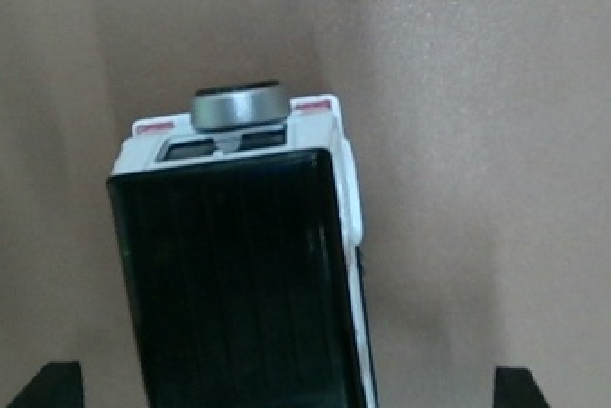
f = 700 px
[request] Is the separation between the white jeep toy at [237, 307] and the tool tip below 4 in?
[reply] yep
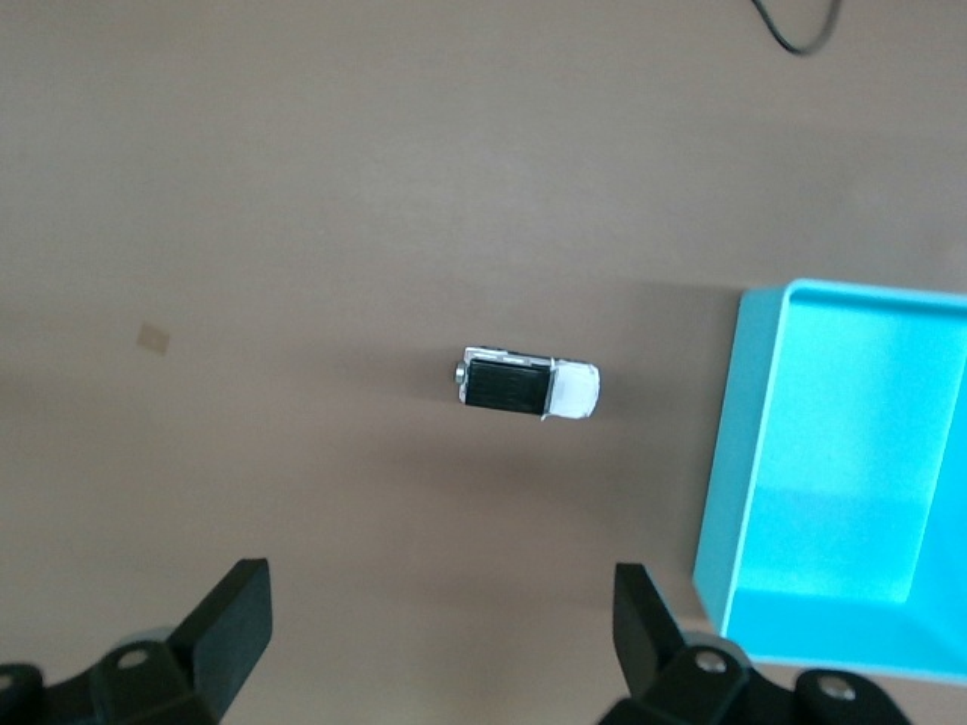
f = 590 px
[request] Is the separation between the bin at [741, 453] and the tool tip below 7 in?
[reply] nope
